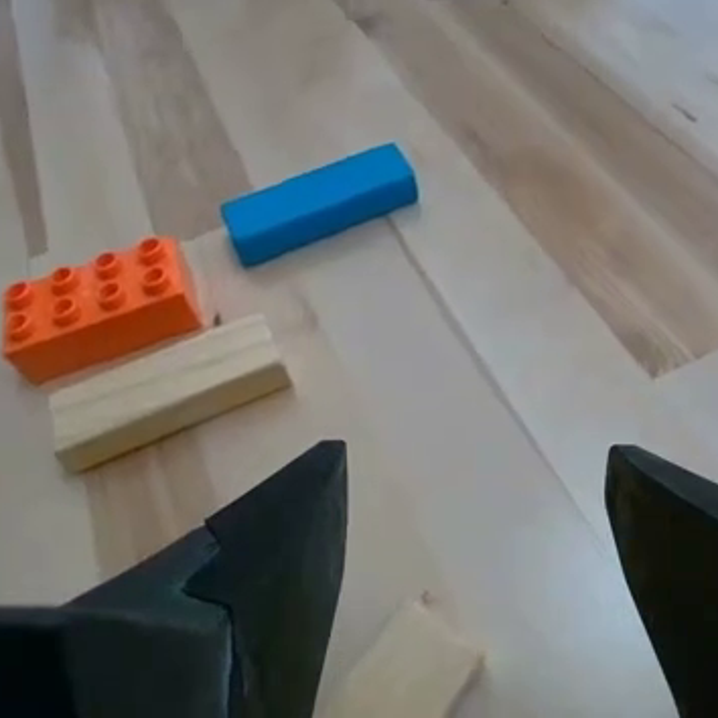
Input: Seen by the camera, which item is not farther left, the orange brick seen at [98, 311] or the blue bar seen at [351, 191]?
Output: the blue bar
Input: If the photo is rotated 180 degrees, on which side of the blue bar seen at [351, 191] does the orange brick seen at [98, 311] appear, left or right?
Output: right
